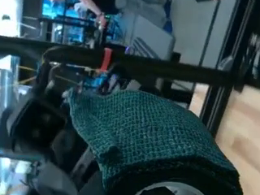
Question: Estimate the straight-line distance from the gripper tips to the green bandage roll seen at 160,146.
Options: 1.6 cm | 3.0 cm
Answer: 3.0 cm

